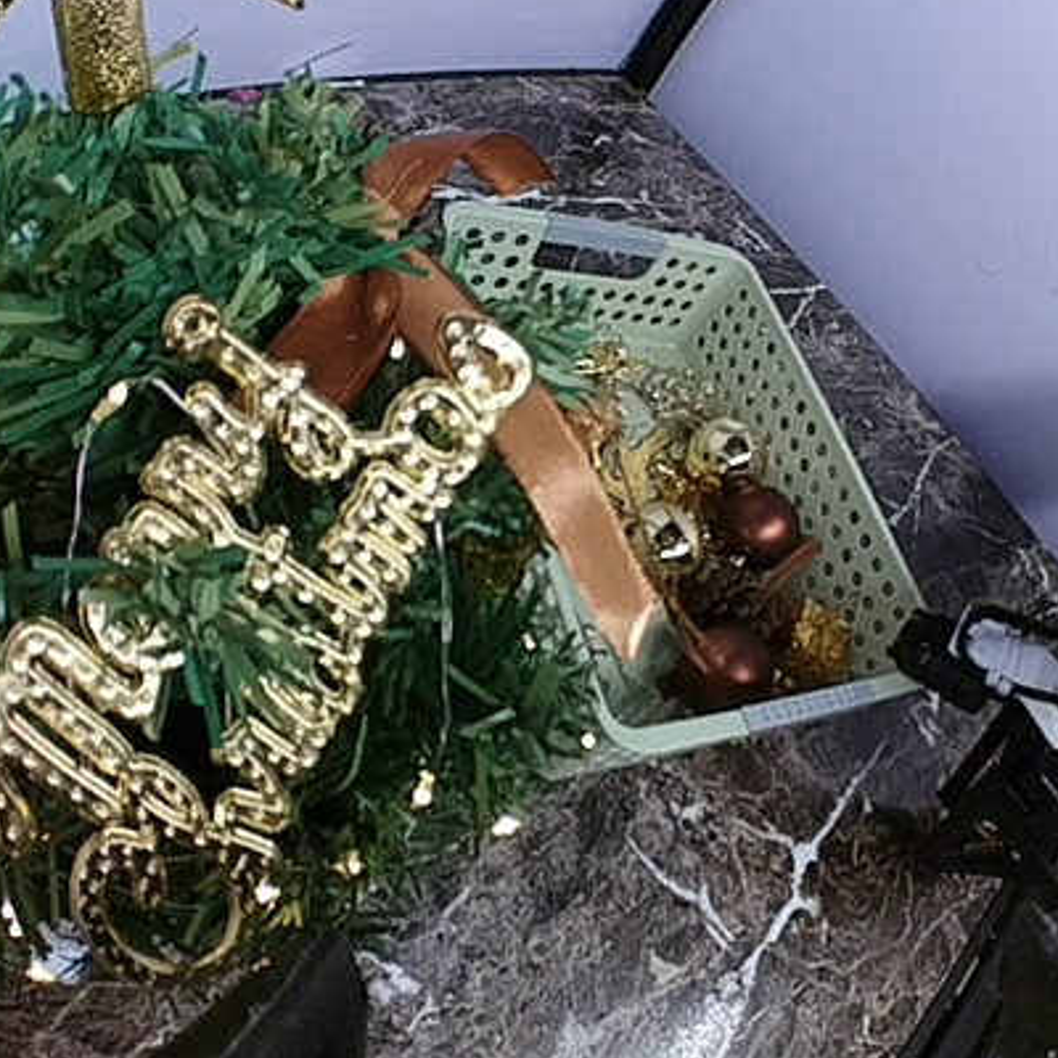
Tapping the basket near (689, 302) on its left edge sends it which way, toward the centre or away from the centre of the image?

away from the centre

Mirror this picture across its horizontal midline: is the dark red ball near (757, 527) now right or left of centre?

right

